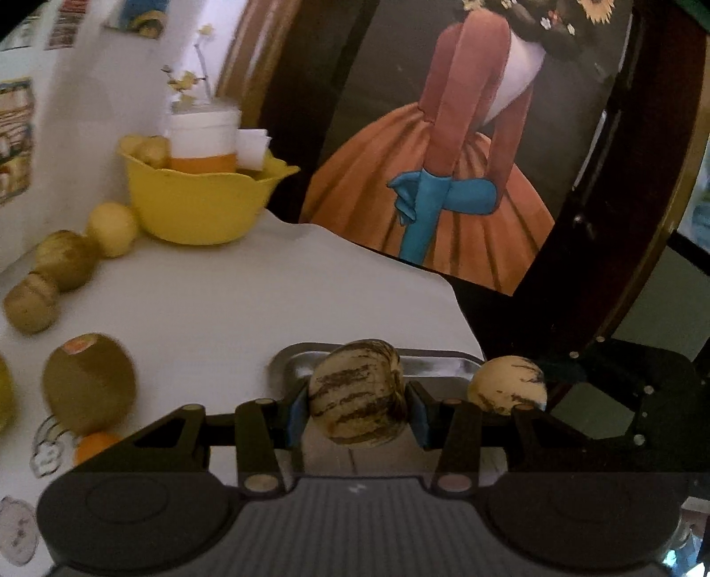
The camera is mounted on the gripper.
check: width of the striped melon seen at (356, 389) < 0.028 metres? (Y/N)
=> N
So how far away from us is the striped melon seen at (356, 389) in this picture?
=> 0.130 metres
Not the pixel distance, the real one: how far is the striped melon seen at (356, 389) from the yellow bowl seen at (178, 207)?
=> 0.262 metres
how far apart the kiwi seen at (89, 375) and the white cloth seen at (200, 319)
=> 0.132 metres
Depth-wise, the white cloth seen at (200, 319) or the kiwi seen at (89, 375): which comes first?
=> the kiwi
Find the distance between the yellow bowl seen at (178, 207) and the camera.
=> 0.276 metres
